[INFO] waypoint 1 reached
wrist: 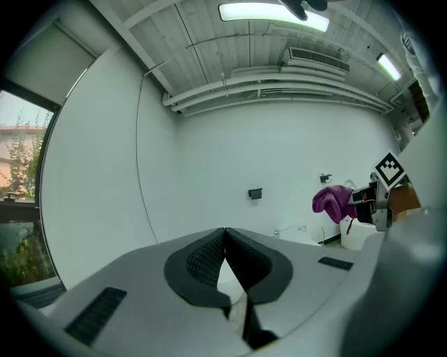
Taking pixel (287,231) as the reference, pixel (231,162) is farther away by 0.51 m.
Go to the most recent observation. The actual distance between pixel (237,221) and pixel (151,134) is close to 1.64 m.
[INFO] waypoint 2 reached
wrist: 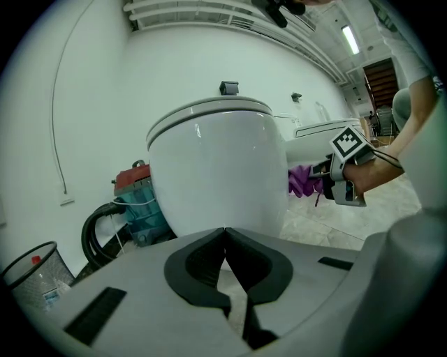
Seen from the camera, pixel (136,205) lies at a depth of 0.44 m.
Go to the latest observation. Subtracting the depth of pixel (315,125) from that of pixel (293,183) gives -0.20 m.
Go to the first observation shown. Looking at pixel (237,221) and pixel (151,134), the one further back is pixel (237,221).
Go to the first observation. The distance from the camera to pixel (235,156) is 1.54 m.
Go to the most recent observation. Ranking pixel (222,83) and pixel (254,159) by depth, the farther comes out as pixel (222,83).
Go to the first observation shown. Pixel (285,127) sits 1.46 m from the camera.
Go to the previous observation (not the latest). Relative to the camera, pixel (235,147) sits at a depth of 1.56 m.
